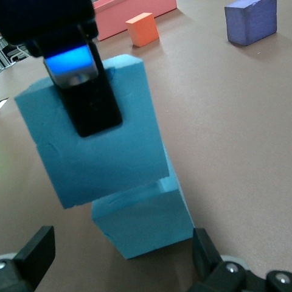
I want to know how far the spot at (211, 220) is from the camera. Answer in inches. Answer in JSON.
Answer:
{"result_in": 7.5}
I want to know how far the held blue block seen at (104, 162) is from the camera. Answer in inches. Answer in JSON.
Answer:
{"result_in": 5.1}
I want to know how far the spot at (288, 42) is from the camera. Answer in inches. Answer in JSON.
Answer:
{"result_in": 14.4}
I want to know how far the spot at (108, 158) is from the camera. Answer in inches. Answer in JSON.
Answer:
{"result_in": 5.1}
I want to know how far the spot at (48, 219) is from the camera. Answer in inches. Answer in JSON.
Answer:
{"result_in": 10.1}
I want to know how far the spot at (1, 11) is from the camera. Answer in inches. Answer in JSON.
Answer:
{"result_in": 3.1}
